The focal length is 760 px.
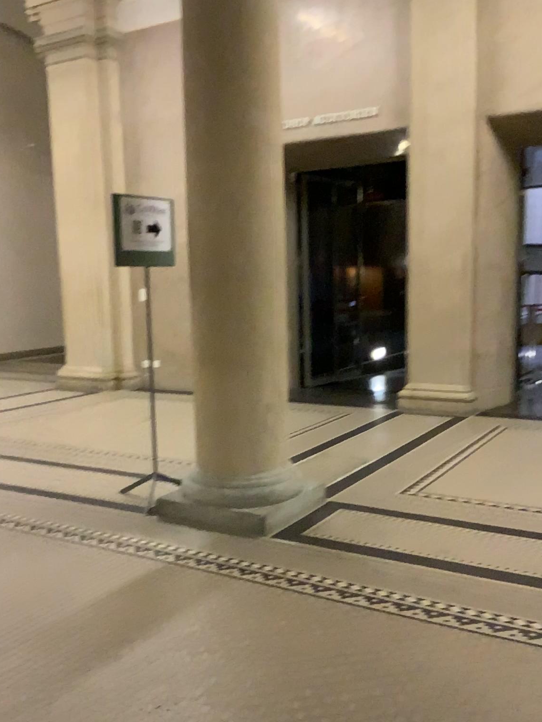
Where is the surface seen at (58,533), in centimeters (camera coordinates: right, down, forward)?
(-110, 90, 392)

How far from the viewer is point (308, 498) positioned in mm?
4286

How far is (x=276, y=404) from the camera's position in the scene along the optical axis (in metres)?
4.12

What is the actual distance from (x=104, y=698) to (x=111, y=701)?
0.11 feet

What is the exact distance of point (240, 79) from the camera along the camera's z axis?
3879 millimetres

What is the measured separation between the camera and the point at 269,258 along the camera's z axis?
158 inches

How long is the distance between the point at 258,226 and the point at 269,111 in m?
0.59

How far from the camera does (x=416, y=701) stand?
2.34 metres

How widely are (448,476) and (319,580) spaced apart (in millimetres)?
1743

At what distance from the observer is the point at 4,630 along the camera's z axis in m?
2.85

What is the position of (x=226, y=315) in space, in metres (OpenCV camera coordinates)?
(-0.24, -0.24, 4.01)

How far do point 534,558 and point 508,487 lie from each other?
42.9 inches

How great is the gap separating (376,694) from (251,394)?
1961mm

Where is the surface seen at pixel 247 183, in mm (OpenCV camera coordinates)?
(-120, -917, 3937)

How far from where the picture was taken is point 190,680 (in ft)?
8.14

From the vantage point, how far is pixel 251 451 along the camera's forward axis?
414cm

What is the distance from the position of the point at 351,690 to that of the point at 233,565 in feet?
3.76

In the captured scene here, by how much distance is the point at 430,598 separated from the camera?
3.08 m
